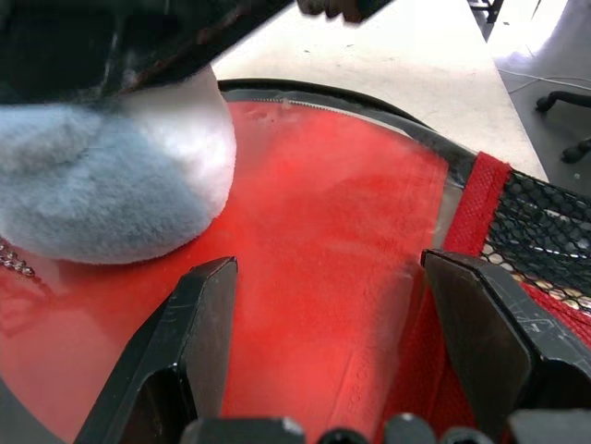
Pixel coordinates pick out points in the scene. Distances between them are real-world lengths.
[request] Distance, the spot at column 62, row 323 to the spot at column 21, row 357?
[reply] 12 mm
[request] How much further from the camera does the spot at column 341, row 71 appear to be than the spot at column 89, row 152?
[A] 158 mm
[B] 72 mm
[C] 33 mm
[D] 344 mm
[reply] [A] 158 mm
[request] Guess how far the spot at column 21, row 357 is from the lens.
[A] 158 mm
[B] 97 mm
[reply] [B] 97 mm
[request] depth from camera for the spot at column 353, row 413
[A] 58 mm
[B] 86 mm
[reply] [B] 86 mm
